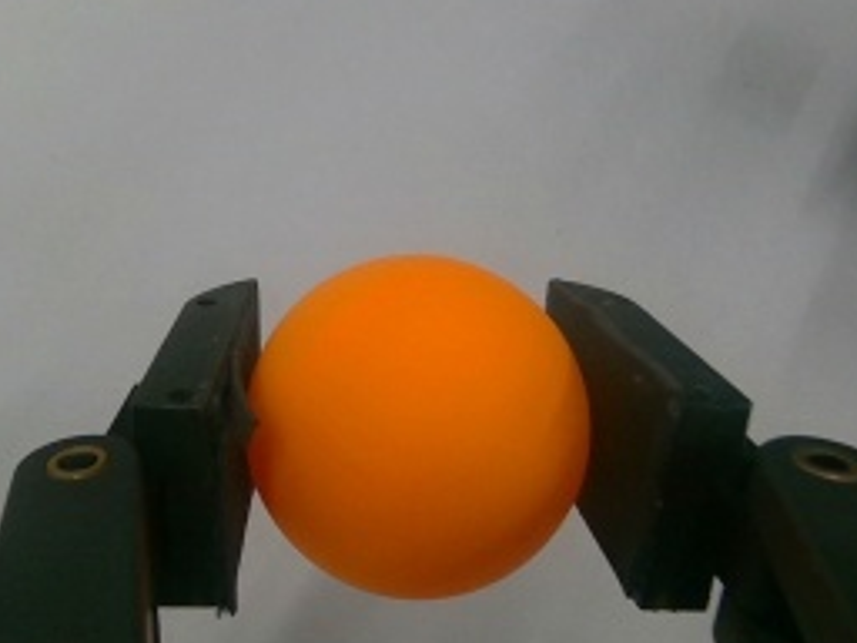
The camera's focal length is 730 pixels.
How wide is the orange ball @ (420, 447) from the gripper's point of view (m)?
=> 0.039 m
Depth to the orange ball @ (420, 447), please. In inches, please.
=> 3.1 in
